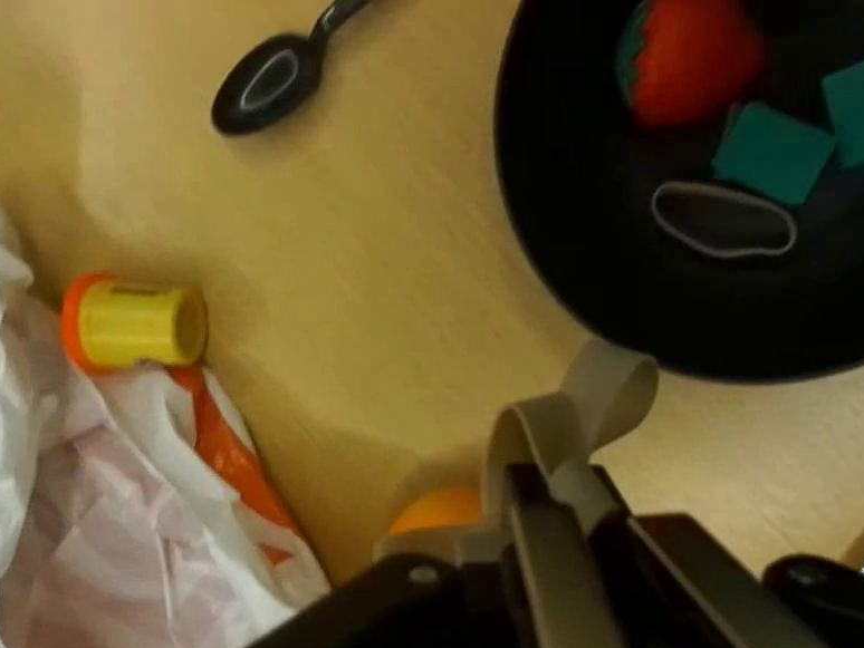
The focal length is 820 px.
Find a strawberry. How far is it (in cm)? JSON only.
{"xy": [696, 60], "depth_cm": 27.8}
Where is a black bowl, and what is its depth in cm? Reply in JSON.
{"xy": [821, 324], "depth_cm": 29.1}
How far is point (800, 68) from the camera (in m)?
0.299
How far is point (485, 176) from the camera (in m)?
0.355
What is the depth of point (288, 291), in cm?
40.5
